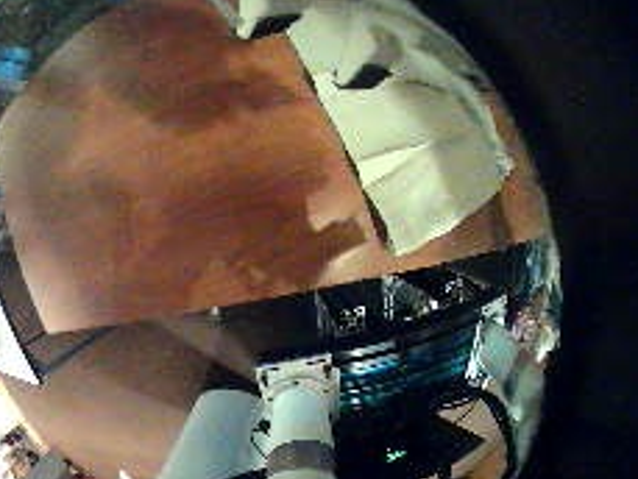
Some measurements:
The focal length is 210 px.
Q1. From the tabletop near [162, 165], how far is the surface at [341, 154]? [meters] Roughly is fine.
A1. It's about 0.21 meters.

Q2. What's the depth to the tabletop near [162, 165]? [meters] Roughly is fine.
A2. 0.21 meters, roughly.

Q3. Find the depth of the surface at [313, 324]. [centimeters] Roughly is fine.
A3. 102 centimeters.

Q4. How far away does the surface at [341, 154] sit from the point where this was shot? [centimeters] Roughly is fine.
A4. 25 centimeters, roughly.

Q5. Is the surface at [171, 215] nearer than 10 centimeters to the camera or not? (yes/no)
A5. no

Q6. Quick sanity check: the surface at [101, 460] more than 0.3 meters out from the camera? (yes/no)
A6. yes

